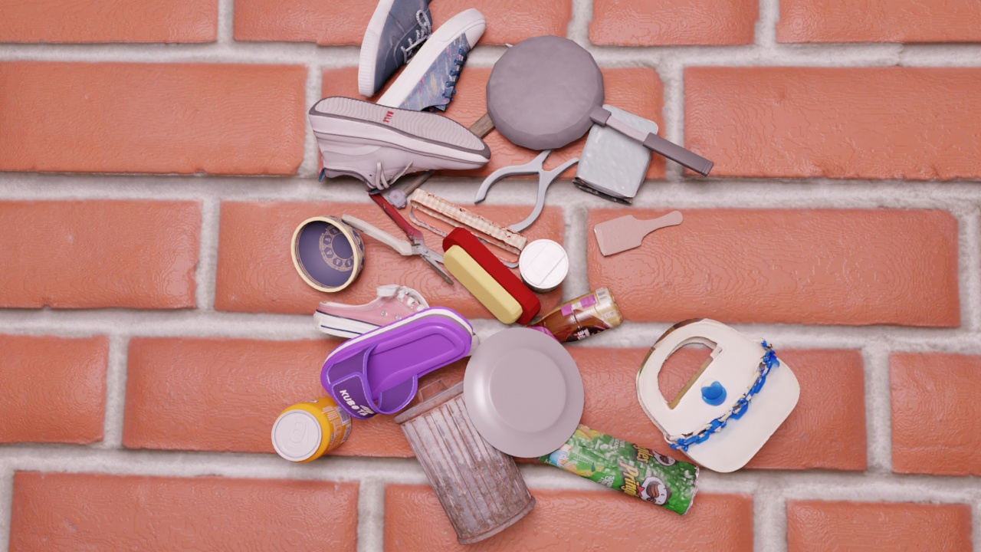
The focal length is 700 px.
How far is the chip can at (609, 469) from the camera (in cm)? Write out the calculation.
Edge pixels: (564, 443), (695, 494)
True size parallel to the image plane ≈ 20.0 cm
Size in the image = √((695 − 564)² + (494 − 443)²) = 141 px
Depth = focal length × true size / size in the image = 700 × 20.0 / 141 = 99.3 cm
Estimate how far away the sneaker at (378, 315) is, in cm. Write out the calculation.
Edge pixels: (315, 327), (423, 297)
True size parallel to the image plane ≈ 16.1 cm
Size in the image = √((423 − 315)² + (327 − 297)²) = 112 px
Depth = focal length × true size / size in the image = 700 × 16.1 / 112 = 100.6 cm
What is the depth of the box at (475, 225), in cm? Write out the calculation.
Edge pixels: (409, 202), (521, 252)
True size parallel to the image plane ≈ 18.3 cm
Size in the image = √((521 − 409)² + (252 − 202)²) = 123 px
Depth = focal length × true size / size in the image = 700 × 18.3 / 123 = 104.1 cm
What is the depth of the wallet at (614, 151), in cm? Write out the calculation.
Edge pixels: (631, 113), (602, 197)
True size parallel to the image plane ≈ 13.3 cm
Size in the image = √((631 − 602)² + (197 − 113)²) = 89 px
Depth = focal length × true size / size in the image = 700 × 13.3 / 89 = 104.6 cm
